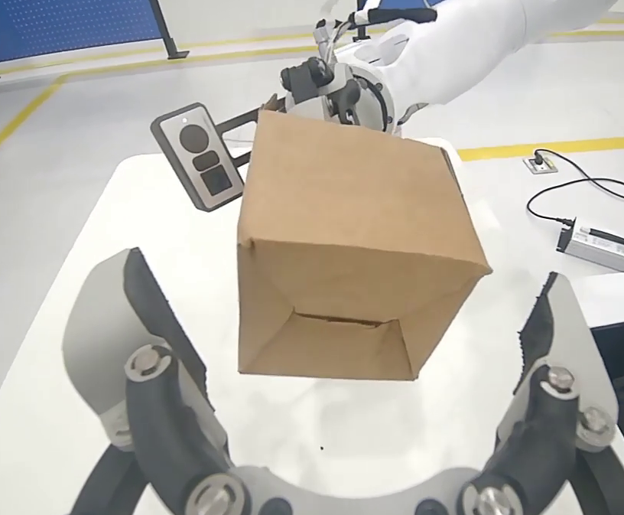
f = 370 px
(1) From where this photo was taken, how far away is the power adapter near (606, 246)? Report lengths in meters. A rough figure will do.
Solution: It's 1.08 m away.
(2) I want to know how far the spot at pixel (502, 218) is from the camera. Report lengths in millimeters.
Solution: I'd say 1337 mm.
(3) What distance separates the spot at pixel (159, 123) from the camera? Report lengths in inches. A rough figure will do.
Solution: Approximately 9 in.
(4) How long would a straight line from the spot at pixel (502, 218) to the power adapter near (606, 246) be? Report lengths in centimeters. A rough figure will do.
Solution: Estimated: 37 cm.
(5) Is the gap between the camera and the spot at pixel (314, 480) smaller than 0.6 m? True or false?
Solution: True.
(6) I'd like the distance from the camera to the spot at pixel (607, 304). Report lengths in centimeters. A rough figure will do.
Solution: The spot at pixel (607, 304) sits about 64 cm away.
